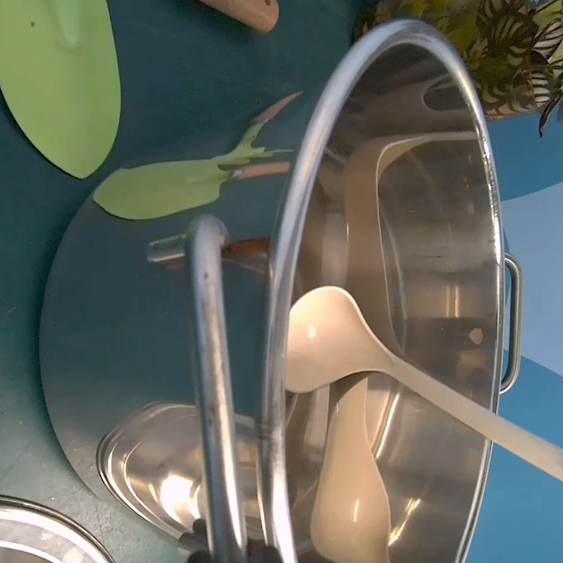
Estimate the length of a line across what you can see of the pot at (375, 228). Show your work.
Physical size ≈ 14.4 cm
Opposite edges: (219, 556), (360, 39)
Size in pixels = √((360 - 219)² + (556 - 39)²) = 536 px
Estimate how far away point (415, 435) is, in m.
0.30
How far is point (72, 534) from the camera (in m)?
0.23
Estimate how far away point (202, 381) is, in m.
0.08
